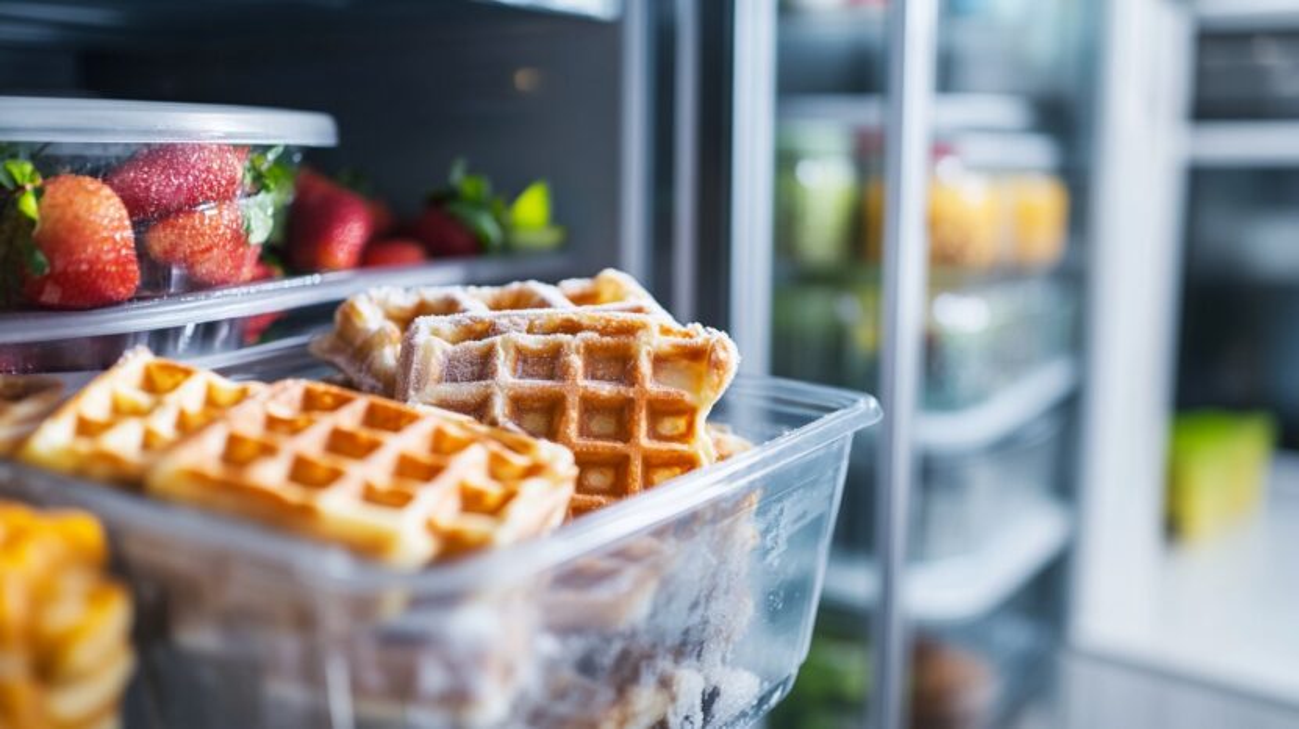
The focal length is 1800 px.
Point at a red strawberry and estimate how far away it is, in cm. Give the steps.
Position in the image: (178, 177)
Edges: (110, 186), (243, 166)
Size in the image = √((243 - 110)² + (186 - 166)²) = 134 px
True size ≈ 4.4 cm
Distance from the camera = focal length × true size / size in the image = 1800 × 4.4 / 134 = 59.1 cm
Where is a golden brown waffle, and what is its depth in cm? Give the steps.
Position in the image: (371, 474)
Edges: (168, 452), (571, 493)
Size in the image = √((571 - 168)² + (493 - 452)²) = 405 px
True size ≈ 11.0 cm
Distance from the camera = focal length × true size / size in the image = 1800 × 11.0 / 405 = 48.9 cm
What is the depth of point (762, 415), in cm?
62.0
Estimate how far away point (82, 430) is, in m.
0.498
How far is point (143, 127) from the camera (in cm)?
57.3
